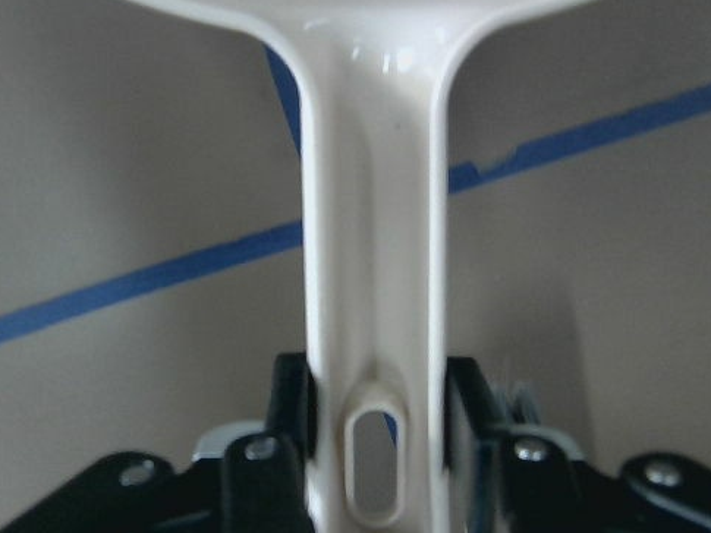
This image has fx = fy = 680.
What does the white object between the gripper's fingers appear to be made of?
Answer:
It appears to be made of smooth, glossy plastic.
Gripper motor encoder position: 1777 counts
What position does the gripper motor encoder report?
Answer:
1777 counts
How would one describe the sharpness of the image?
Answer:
Soft and somewhat blurry
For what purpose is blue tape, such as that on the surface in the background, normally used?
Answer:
Masking or marking surfaces
Find the difference in distance from the camera, point (447, 359) versus point (698, 485). Give it in metres.
Answer:
0.049
Compared with the handle at (377, 328), is point (689, 133) closer to the camera? Yes or no?
Answer:
no
